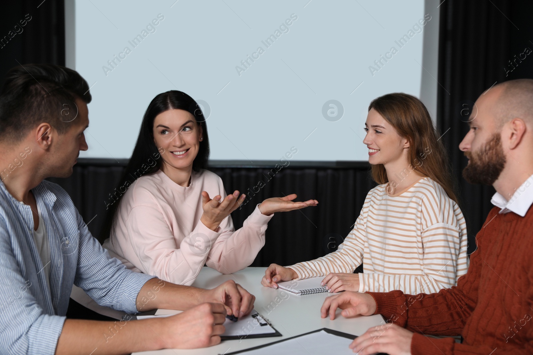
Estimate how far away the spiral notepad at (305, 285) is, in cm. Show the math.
Opposite edges: (277, 284), (323, 278)
Real size ≈ 16.4 cm
Size in pixels = √((323 − 277)² + (284 − 278)²) = 46 px
Focal length ≈ 440 px
Distance = focal length × real size / size in pixels = 440 × 16.4 / 46 = 156.9 cm
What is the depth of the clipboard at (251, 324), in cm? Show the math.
Opposite edges: (221, 338), (281, 334)
Real size ≈ 15.8 cm
Size in pixels = √((281 − 221)² + (338 − 334)²) = 60 px
Distance = focal length × real size / size in pixels = 440 × 15.8 / 60 = 115.9 cm
